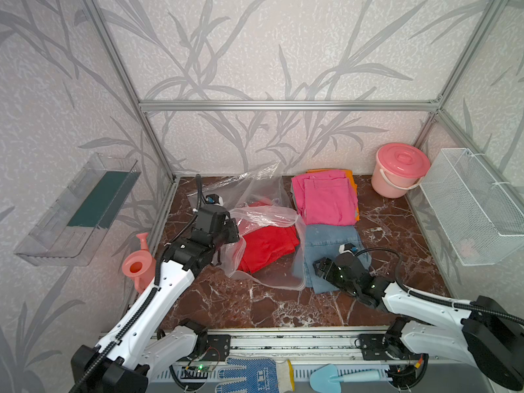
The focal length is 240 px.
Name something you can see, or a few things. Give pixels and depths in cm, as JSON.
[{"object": "orange folded trousers", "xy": [351, 180], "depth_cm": 115.2}, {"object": "pink lidded bucket", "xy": [389, 179], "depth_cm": 102.3}]
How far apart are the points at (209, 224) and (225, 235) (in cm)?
11.7
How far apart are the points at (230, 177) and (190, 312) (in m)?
0.640
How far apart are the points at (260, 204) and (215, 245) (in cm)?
35.2
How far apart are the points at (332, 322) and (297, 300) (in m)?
0.132
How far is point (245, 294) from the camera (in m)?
0.856
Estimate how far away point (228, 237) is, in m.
0.681
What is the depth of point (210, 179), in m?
1.220
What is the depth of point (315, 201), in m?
1.021
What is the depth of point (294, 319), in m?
0.806
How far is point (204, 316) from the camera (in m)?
0.816
